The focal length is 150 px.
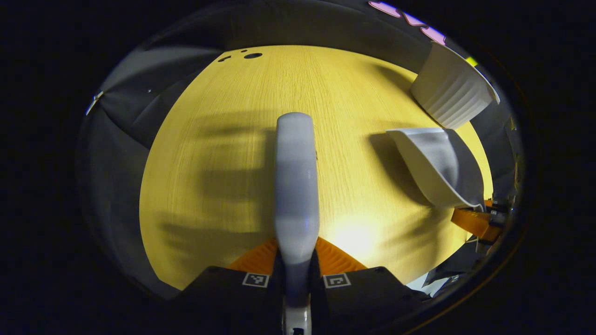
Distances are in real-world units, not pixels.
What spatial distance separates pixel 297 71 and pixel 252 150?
0.778 feet

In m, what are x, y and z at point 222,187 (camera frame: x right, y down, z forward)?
(-0.092, 0.024, 0.165)

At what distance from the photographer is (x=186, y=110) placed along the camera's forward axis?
0.701ft

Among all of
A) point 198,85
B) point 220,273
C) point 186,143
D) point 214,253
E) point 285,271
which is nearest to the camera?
point 220,273

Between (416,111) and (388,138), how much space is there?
0.171 m

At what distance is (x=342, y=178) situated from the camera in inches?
6.95

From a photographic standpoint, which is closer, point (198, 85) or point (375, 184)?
point (375, 184)

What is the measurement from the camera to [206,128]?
0.646 feet

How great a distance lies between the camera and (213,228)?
0.146 meters

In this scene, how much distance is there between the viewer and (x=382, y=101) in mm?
238

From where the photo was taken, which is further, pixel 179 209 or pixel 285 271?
pixel 179 209

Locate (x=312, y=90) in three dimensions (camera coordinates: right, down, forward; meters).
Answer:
(0.027, -0.164, 0.233)

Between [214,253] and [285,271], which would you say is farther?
[214,253]

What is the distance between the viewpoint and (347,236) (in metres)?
0.151

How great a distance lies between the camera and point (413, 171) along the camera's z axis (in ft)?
0.495

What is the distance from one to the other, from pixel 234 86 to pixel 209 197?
0.796ft

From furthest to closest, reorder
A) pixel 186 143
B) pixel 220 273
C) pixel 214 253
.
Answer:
pixel 186 143 > pixel 214 253 > pixel 220 273

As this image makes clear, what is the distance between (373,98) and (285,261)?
1.072 feet

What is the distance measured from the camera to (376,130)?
8.15 inches

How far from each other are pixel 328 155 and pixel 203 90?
31.3 centimetres

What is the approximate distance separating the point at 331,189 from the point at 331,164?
3.5cm

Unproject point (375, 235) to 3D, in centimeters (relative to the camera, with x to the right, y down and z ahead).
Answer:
(9.7, 9.2, 15.1)

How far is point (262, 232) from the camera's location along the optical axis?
149mm
